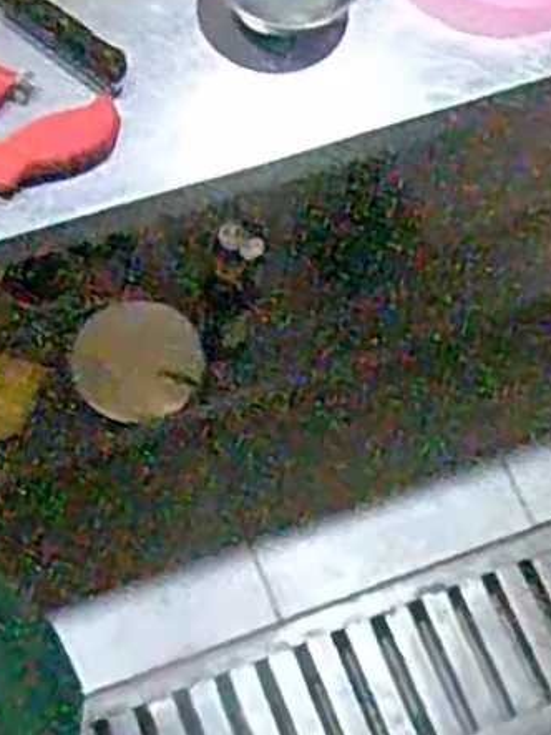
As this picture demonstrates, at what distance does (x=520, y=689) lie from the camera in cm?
153.7

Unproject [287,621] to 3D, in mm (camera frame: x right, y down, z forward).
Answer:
(17, 356, 1535)

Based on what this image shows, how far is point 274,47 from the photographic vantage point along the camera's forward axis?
895 mm

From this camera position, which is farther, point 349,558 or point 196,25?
point 349,558

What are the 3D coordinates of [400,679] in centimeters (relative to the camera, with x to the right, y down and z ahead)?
(17.5, 43.7, 153.8)

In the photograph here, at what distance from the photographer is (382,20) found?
92.1cm

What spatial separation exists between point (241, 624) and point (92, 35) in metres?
0.897

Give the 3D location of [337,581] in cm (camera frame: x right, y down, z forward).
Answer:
(8.8, 30.5, 156.7)

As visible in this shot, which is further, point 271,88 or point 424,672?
point 424,672

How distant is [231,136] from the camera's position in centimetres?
89.2

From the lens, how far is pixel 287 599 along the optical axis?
1.546 metres

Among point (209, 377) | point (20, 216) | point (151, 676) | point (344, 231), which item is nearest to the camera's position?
point (20, 216)

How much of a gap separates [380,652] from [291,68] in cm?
92.3

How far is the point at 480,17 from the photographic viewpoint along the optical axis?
945mm

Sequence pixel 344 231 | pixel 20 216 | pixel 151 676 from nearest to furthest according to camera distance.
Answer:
1. pixel 20 216
2. pixel 344 231
3. pixel 151 676

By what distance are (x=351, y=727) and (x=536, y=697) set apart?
262 mm

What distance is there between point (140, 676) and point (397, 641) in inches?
14.37

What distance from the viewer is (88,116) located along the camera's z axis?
0.865 metres

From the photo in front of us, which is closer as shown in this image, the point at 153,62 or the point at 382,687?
the point at 153,62

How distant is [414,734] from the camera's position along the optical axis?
1503 mm

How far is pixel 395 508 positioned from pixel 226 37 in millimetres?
894

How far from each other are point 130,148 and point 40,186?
84 millimetres

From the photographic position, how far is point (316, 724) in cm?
149.5
